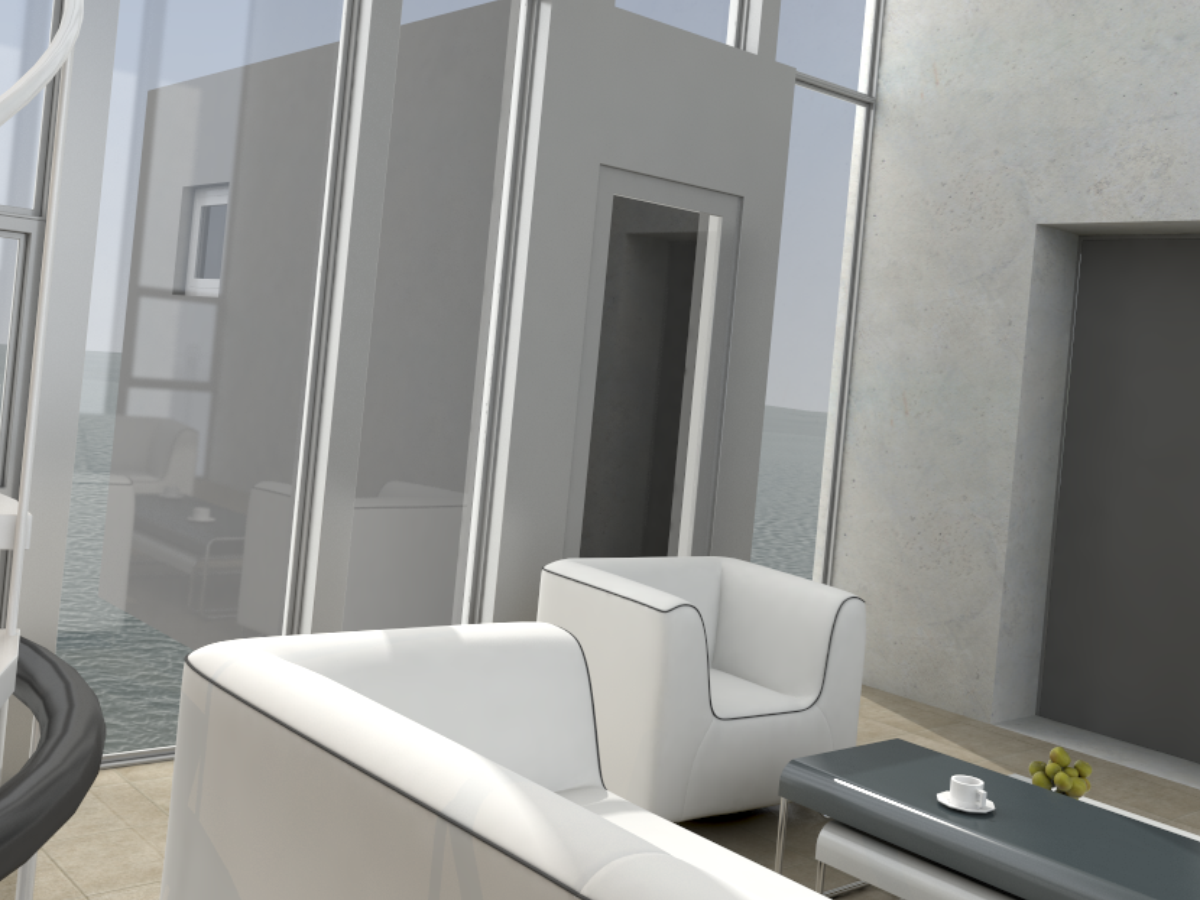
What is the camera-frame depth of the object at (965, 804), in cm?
301.4
